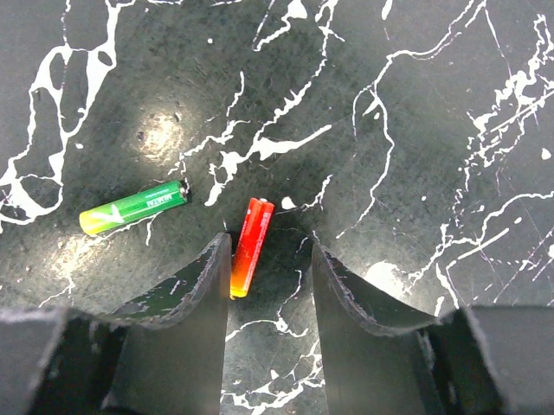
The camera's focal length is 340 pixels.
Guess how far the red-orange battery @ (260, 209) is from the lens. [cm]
~14.6 cm
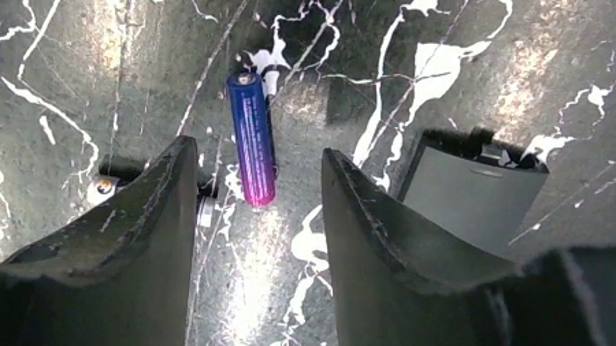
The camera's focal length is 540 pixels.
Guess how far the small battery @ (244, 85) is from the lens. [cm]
~15.0 cm
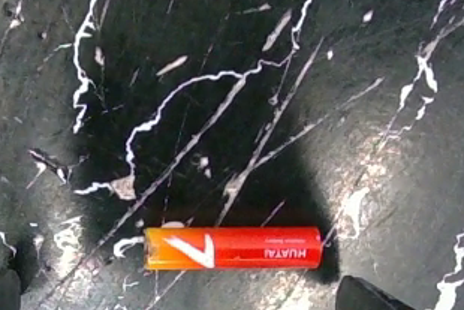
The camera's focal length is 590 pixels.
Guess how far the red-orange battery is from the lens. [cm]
~14.0 cm
